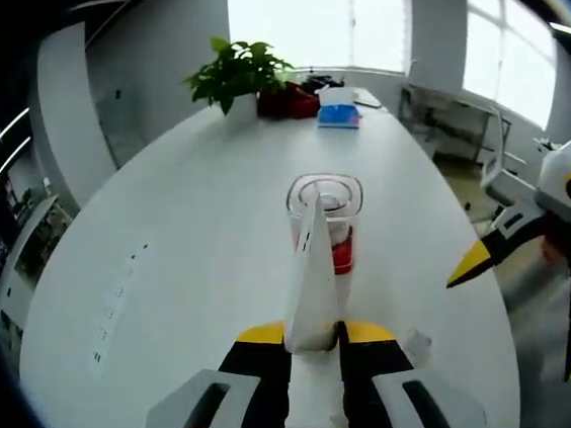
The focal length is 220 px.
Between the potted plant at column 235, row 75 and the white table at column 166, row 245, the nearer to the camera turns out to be the white table.
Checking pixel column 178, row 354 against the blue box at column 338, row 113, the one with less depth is pixel column 178, row 354.
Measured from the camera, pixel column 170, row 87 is 73 inches away.
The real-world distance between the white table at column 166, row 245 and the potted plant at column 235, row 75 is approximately 23 inches.
